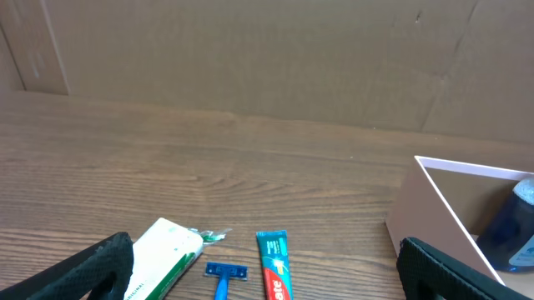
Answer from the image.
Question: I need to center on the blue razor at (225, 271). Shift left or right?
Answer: That's left.

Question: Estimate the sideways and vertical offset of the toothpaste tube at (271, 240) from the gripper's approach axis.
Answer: It's 0.4 centimeters right and 14.8 centimeters down.

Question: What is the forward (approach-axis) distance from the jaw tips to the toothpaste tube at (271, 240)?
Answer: About 15.4 centimeters along the axis.

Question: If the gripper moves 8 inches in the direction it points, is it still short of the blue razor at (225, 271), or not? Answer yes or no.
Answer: No.

